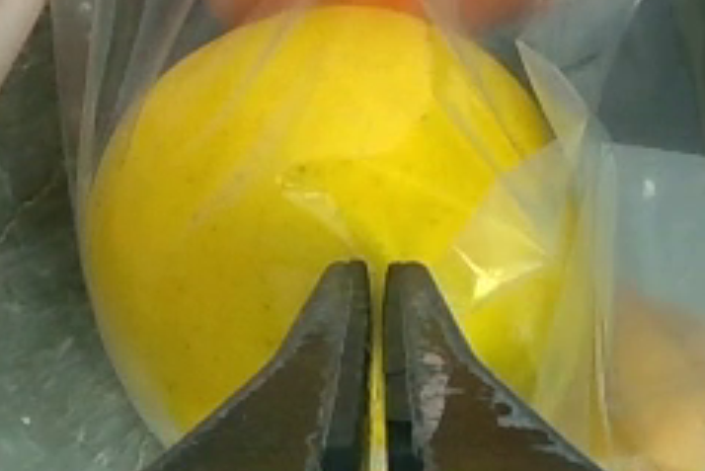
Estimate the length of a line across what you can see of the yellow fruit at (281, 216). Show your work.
Actual size ≈ 7.1 cm
Edge pixels: (85, 240), (561, 184)
Size in pixels = √((561 − 85)² + (240 − 184)²) = 479 px
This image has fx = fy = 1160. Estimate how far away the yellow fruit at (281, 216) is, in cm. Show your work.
Depth = focal length × actual size / size in pixels = 1160 × 7.1 / 479 = 17.2 cm
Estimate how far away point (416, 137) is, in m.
0.165
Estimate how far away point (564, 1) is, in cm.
19.9
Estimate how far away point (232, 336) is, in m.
0.160
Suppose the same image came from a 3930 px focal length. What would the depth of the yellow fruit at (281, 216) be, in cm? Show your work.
Depth = focal length × actual size / size in pixels = 3930 × 7.1 / 479 = 58.3 cm
